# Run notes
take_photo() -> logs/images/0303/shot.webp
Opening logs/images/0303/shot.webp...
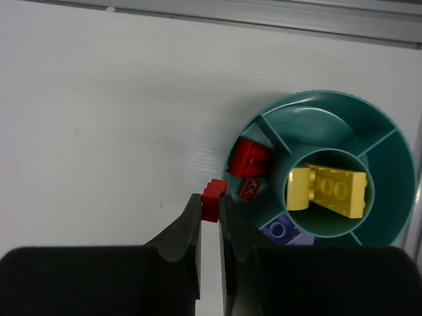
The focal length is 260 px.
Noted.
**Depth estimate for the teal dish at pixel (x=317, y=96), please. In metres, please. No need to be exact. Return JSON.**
{"answer_m": 0.21}

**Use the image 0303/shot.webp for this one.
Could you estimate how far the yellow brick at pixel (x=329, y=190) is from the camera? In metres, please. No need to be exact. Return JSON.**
{"answer_m": 0.20}

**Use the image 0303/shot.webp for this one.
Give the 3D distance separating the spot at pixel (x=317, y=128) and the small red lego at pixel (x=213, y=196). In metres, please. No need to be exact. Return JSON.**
{"answer_m": 0.17}

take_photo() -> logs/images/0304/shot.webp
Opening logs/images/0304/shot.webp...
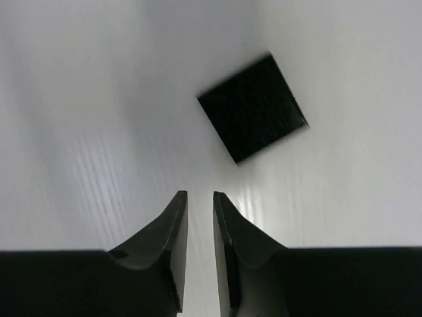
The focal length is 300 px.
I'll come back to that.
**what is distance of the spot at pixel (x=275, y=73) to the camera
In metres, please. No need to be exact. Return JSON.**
{"answer_m": 0.17}

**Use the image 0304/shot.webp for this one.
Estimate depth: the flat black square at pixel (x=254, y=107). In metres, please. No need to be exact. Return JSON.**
{"answer_m": 0.17}

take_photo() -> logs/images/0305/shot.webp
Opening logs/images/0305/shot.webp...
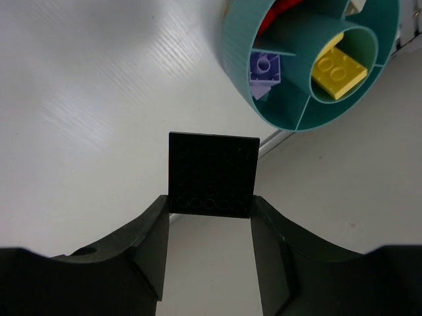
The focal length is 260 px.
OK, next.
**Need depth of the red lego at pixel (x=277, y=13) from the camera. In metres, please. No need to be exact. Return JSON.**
{"answer_m": 0.23}

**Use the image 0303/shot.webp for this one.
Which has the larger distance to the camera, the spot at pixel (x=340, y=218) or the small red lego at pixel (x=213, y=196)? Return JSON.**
{"answer": "spot at pixel (x=340, y=218)"}

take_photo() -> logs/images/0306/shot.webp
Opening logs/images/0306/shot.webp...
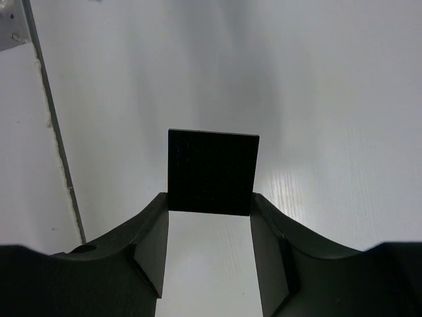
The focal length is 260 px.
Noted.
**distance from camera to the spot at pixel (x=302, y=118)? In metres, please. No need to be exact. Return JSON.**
{"answer_m": 0.34}

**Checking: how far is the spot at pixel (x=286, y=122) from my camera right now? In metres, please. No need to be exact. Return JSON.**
{"answer_m": 0.34}

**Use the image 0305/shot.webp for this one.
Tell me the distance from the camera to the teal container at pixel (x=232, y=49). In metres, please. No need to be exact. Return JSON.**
{"answer_m": 0.24}

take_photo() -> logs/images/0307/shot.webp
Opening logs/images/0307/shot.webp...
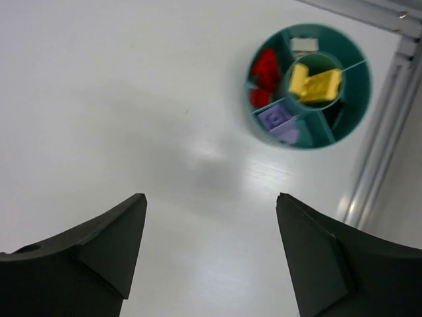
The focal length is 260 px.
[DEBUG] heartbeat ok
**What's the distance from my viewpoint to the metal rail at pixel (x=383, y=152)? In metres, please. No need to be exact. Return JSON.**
{"answer_m": 0.40}

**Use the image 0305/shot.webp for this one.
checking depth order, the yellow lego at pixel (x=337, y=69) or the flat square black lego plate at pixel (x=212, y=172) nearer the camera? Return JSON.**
{"answer": "flat square black lego plate"}

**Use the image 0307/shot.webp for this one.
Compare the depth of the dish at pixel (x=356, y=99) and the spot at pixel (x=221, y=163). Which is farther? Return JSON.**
{"answer": "spot at pixel (x=221, y=163)"}

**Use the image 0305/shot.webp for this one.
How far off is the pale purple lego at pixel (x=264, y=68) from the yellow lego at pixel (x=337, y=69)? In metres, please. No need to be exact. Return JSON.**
{"answer_m": 0.06}

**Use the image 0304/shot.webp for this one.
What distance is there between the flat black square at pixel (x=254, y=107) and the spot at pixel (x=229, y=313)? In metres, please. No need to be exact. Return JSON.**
{"answer_m": 0.13}

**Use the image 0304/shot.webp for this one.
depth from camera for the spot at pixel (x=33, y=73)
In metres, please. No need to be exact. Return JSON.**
{"answer_m": 0.17}

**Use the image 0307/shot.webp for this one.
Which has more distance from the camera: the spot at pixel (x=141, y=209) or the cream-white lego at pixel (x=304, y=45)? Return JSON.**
{"answer": "cream-white lego at pixel (x=304, y=45)"}

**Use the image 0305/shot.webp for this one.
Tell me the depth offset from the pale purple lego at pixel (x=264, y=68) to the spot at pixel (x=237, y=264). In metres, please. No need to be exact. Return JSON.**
{"answer_m": 0.16}

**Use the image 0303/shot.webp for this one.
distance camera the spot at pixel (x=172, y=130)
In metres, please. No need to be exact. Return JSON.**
{"answer_m": 0.30}

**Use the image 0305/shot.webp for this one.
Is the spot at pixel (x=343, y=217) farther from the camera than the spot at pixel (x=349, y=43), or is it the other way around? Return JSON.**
{"answer": "spot at pixel (x=343, y=217)"}

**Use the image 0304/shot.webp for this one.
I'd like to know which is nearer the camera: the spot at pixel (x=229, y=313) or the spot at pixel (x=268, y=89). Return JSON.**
{"answer": "spot at pixel (x=229, y=313)"}

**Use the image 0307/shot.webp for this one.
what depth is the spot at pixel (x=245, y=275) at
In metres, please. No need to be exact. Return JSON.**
{"answer_m": 0.41}

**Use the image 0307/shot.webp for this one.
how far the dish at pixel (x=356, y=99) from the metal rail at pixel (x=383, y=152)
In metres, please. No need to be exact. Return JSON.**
{"answer_m": 0.13}

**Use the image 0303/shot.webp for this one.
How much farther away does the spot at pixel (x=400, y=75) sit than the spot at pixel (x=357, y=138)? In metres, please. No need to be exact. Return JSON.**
{"answer_m": 0.04}

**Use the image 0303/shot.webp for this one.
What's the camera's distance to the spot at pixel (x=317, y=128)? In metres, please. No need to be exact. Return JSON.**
{"answer_m": 0.26}

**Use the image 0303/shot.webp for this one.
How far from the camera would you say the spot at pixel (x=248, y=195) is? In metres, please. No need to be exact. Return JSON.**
{"answer_m": 0.25}

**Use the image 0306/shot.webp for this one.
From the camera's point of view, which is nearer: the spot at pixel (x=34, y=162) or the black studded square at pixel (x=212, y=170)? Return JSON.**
{"answer": "black studded square at pixel (x=212, y=170)"}

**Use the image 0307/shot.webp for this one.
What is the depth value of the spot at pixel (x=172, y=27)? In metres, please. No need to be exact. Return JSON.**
{"answer_m": 0.40}

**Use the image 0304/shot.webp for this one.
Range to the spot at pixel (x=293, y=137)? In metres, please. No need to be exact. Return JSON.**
{"answer_m": 0.18}

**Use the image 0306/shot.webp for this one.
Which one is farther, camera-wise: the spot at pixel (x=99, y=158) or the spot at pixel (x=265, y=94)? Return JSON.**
{"answer": "spot at pixel (x=99, y=158)"}

